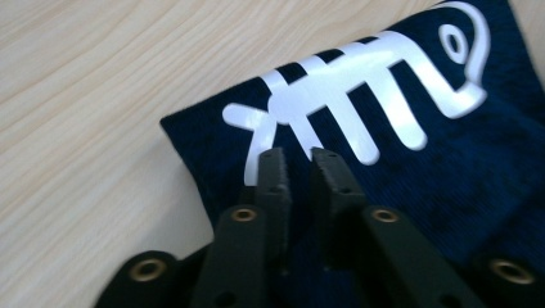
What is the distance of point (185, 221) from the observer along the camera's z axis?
144mm

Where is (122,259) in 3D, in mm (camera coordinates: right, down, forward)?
(-72, 51, 133)

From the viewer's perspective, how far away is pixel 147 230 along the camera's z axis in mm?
140

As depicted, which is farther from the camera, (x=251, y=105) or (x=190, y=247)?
(x=190, y=247)

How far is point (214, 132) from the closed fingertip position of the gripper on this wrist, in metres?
0.038

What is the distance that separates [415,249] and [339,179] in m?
0.028

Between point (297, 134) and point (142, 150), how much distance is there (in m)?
0.094

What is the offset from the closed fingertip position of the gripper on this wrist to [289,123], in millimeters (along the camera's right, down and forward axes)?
(-3, -19, -4)

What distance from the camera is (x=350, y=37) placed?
0.673 ft

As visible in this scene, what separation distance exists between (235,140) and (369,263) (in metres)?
0.069

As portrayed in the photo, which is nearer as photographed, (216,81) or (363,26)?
(216,81)

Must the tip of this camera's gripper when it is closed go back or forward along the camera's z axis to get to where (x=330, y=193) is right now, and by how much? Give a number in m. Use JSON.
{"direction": "back", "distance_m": 0.037}

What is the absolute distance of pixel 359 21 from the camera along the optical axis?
0.697 feet

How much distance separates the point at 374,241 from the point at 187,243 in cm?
10.4

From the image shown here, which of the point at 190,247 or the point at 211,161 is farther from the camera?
the point at 190,247

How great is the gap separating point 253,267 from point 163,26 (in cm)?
18.4

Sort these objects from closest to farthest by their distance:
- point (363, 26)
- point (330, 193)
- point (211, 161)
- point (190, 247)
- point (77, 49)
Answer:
point (330, 193) → point (211, 161) → point (190, 247) → point (77, 49) → point (363, 26)

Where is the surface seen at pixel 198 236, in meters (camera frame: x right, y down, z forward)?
(-0.038, 0.042, 0.142)

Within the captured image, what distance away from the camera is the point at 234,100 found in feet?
0.385

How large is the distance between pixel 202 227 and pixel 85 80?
113 millimetres

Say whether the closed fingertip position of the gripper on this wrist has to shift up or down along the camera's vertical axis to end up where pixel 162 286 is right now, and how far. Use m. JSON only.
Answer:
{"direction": "down", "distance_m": 0.018}

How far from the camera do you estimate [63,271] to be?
0.129 m

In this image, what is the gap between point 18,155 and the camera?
14.4 cm

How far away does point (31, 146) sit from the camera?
5.77 inches

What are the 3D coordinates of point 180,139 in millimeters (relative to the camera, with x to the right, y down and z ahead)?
(-38, -6, 115)

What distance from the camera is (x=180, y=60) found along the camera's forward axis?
17.7 centimetres

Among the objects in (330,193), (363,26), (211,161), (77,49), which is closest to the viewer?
(330,193)
